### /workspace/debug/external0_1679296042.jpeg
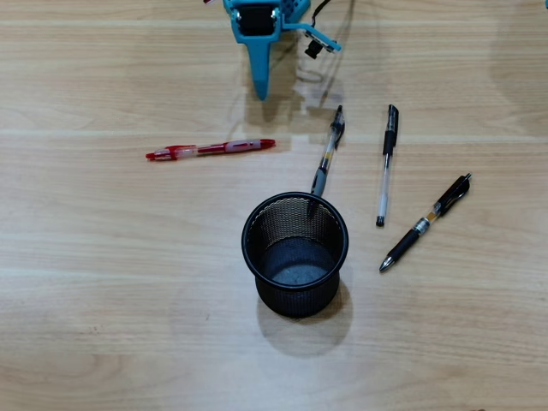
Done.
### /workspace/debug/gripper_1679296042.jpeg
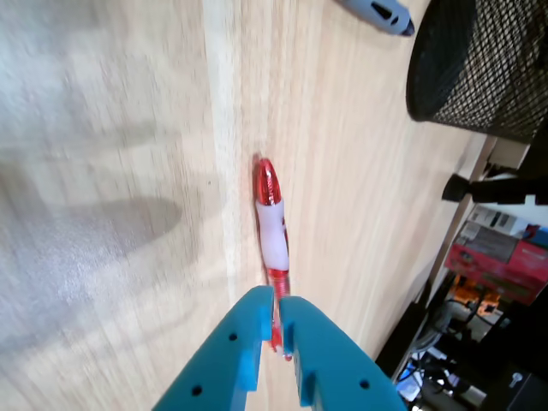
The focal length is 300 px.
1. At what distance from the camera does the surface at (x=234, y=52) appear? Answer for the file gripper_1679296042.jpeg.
11.1cm
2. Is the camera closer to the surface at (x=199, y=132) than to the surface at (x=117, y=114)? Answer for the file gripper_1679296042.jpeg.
No
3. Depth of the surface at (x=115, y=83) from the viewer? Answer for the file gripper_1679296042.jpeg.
8.9cm
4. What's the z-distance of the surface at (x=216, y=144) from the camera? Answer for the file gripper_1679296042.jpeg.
12.2cm
